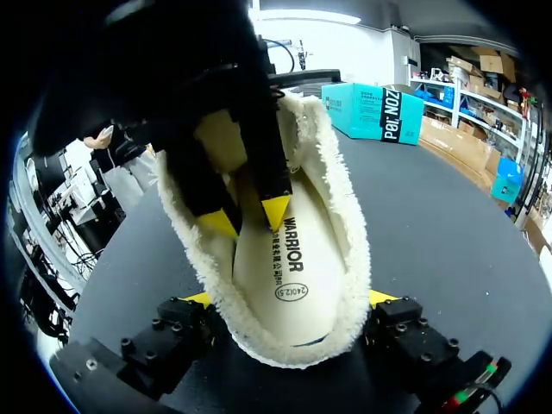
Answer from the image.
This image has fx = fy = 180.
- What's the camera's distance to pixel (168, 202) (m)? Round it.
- That's 0.08m.
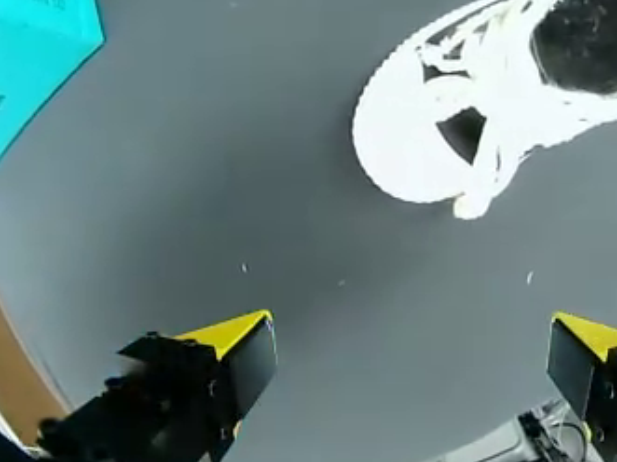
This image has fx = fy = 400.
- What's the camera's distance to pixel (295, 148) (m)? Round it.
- That's 0.26m.
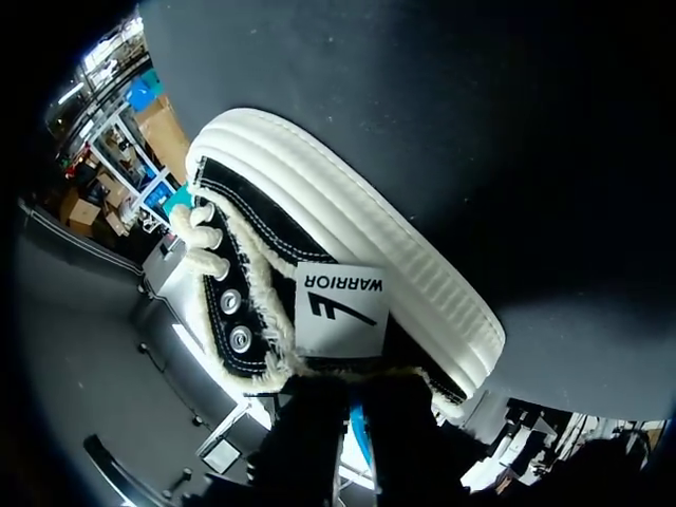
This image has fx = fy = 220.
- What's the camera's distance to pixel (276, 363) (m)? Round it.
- That's 0.08m.
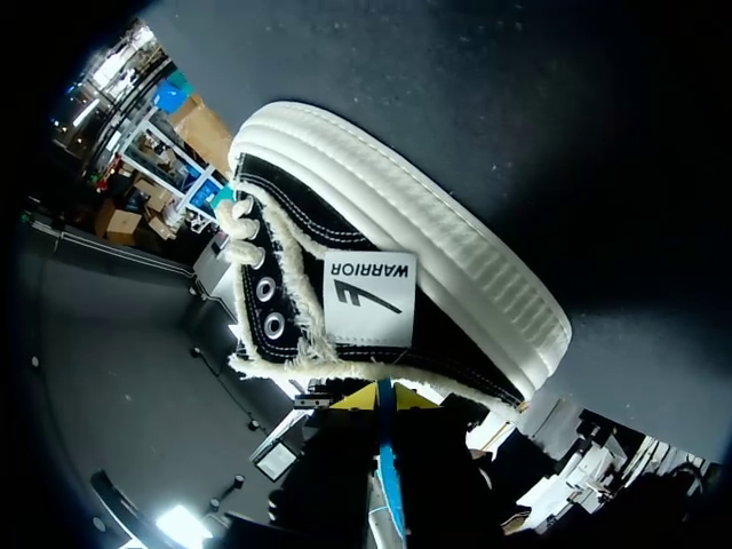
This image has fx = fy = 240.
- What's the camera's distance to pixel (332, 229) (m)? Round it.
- That's 0.09m.
